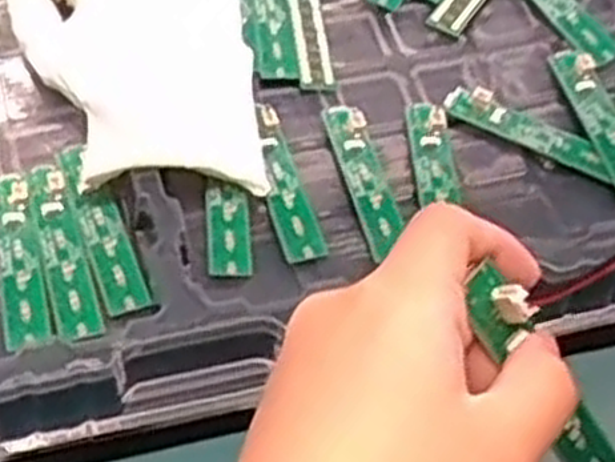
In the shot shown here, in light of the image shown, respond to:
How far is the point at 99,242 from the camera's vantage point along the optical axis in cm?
42.7

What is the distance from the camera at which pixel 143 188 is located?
1.378ft

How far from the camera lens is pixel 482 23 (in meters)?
0.528

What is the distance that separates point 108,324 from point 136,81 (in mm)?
116

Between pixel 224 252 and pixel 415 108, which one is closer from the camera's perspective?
pixel 224 252

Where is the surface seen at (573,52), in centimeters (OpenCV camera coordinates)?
(12.6, -8.5, 51.3)

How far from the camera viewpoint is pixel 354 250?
1.449ft

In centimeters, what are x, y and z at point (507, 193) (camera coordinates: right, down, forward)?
(8.8, -1.7, 47.4)

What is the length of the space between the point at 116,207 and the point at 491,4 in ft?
0.719

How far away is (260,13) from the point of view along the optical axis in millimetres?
508

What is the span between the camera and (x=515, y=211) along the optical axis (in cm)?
47.0

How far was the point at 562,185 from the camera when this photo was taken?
1.562ft

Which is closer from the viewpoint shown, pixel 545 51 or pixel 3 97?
pixel 3 97

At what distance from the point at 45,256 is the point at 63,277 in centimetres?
1.3

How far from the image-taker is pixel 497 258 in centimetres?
28.2

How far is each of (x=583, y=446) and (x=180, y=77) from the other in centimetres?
25.6

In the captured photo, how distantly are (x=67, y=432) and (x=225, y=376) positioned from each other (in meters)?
0.064

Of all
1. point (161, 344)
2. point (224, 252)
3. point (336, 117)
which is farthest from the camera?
point (336, 117)

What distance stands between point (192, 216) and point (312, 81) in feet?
0.316

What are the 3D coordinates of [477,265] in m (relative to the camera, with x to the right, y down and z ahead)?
(0.044, 0.009, 0.275)

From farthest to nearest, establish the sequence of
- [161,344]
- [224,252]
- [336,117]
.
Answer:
[336,117]
[224,252]
[161,344]

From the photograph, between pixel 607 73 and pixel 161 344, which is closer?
pixel 161 344

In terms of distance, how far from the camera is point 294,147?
47.1cm
